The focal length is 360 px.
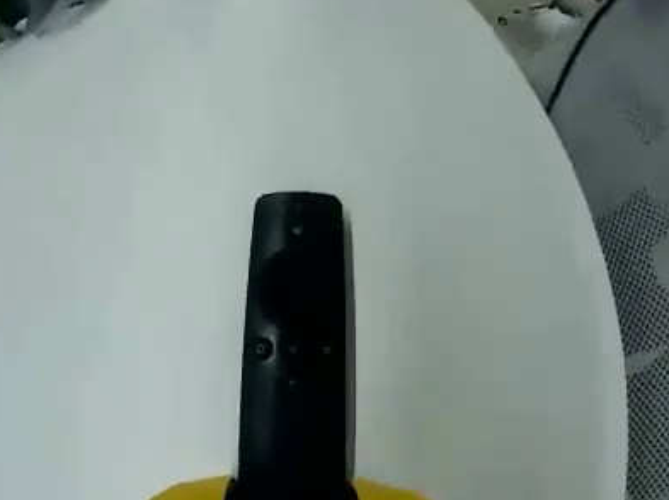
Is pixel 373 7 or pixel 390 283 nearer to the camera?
pixel 390 283

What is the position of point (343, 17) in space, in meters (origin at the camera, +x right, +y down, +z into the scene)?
(0.013, -0.198, 0.259)

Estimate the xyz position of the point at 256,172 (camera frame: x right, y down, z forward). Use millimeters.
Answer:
(-39, -41, 180)

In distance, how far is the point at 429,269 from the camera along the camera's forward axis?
0.531 feet

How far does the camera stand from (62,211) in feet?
0.543

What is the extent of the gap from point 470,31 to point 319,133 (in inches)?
8.01

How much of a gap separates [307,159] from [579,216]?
0.165 meters

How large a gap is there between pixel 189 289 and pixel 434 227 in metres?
0.119

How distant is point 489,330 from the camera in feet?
0.494

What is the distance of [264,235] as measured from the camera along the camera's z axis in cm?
14.0

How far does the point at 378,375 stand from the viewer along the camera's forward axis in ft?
0.459

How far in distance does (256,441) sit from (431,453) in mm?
73

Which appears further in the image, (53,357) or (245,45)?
(245,45)

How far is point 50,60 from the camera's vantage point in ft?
0.808

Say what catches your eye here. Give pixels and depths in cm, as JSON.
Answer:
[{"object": "black remote control", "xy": [297, 375], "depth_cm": 11.7}, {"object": "white table", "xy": [72, 289], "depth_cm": 14.6}]

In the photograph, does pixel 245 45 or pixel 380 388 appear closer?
pixel 380 388

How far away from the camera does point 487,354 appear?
146 millimetres

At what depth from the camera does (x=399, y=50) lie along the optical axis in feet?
0.783
